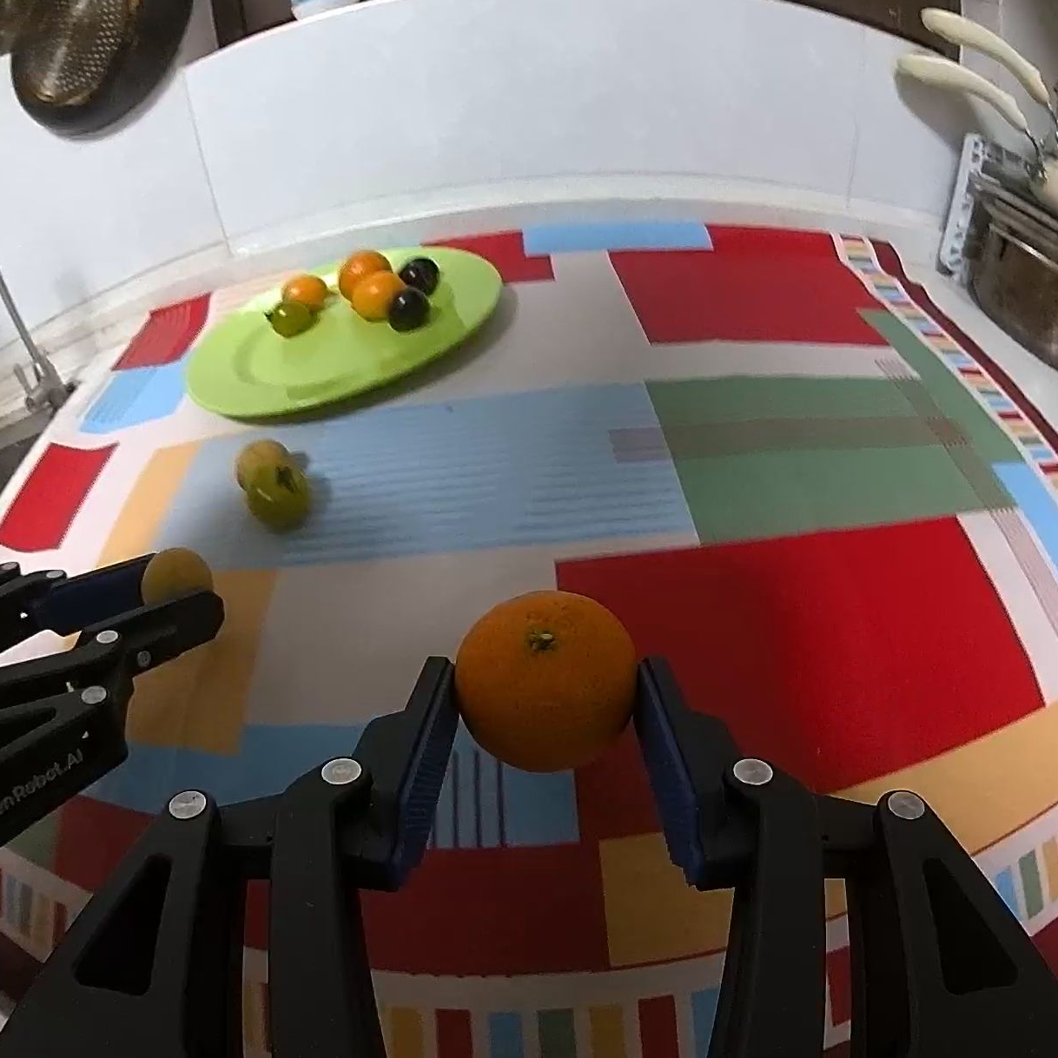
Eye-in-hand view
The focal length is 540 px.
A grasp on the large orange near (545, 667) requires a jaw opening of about 0.04 m.
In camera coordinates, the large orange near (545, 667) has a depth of 0.10 m.
